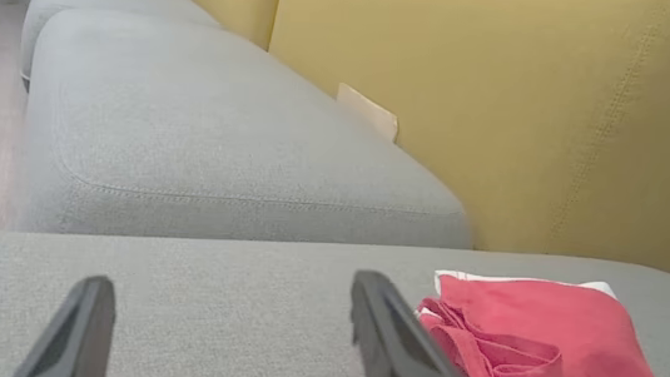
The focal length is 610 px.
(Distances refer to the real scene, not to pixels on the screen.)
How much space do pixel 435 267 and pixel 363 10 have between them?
850 mm

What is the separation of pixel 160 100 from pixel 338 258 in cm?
43.8

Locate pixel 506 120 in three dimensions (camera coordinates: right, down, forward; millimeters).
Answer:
(227, -89, 886)

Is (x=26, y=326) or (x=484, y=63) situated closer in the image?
(x=26, y=326)

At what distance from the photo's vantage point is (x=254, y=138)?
783mm

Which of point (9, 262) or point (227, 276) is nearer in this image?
point (9, 262)

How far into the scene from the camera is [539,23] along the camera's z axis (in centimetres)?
86.2

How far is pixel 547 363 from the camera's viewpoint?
273mm

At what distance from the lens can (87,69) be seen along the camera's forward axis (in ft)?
3.061

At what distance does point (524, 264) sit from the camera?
60.7cm

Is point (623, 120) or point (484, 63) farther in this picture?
point (484, 63)

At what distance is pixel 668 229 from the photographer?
866 mm

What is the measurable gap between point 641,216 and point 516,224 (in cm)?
14.7

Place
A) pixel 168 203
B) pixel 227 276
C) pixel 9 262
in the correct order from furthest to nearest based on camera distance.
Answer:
pixel 168 203
pixel 227 276
pixel 9 262

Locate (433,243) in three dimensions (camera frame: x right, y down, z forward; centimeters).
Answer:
(12.2, 7.1, 80.1)

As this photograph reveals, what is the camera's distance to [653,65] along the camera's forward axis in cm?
75.7

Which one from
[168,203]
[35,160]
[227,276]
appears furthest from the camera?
[35,160]

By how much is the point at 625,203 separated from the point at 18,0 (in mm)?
3428

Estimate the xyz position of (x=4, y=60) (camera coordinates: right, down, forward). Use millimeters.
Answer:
(-1234, -489, 2166)

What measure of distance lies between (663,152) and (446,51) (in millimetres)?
353

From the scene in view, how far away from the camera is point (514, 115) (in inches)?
34.48

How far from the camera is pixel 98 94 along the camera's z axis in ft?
2.707

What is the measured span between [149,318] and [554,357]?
8.27 inches
